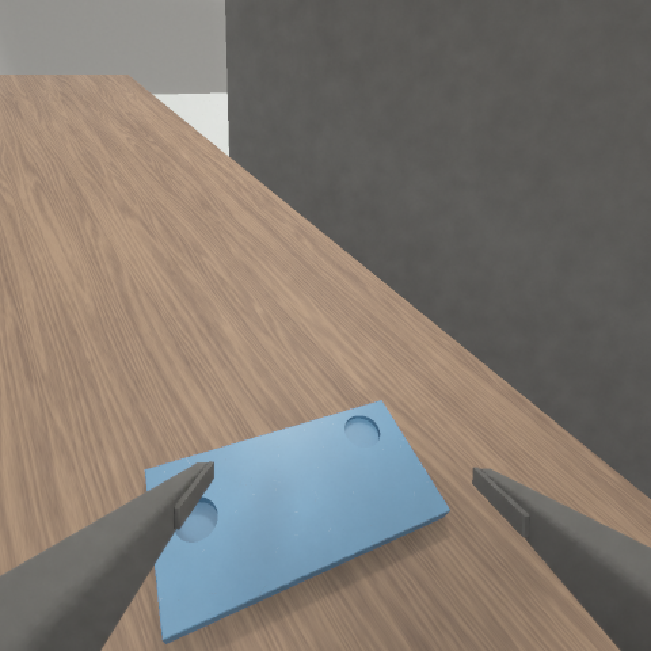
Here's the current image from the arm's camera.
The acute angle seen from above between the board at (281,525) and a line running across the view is 24°.
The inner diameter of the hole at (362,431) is 2.7 cm.
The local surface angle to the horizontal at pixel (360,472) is 0°.
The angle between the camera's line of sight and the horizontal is 43°.
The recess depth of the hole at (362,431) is 0.4 cm.
